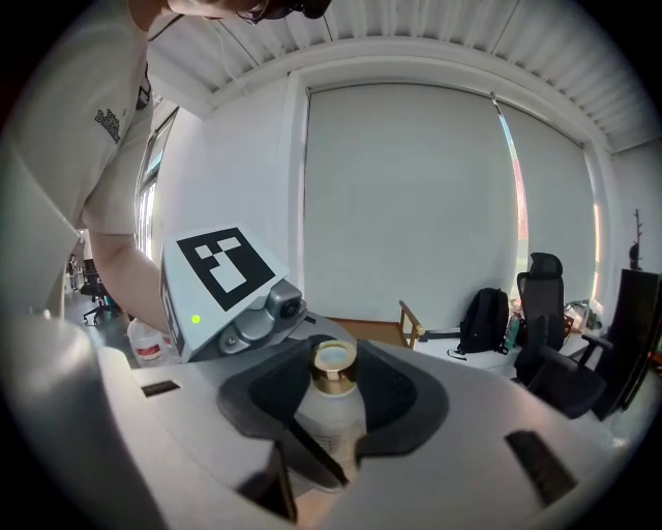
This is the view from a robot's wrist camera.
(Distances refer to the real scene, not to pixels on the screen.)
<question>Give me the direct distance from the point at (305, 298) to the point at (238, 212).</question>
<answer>Approx. 852 millimeters.</answer>
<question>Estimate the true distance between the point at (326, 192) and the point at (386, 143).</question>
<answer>Approx. 584 millimeters.</answer>
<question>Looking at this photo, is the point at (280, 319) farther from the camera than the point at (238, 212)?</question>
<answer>Nope.</answer>
